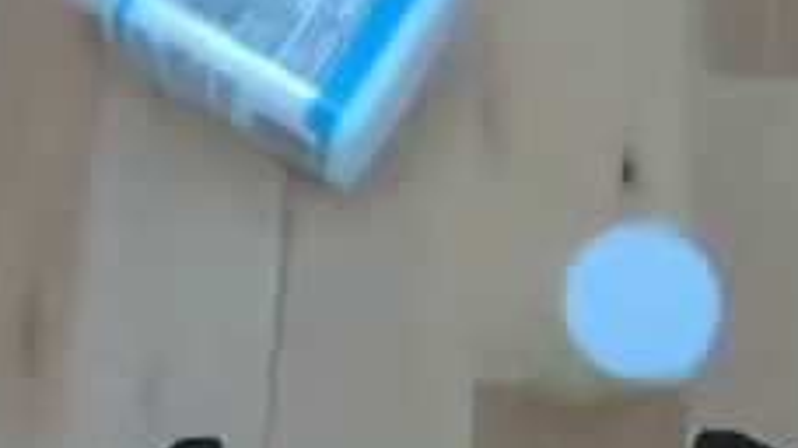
(1) is the pale round cap at (642, 299) too wide for a gripper opening of 3.8 cm? Answer yes or no.
Solution: No
(2) Must the pale round cap at (642, 299) go left or right to be in the horizontal centre of the picture?
Solution: left
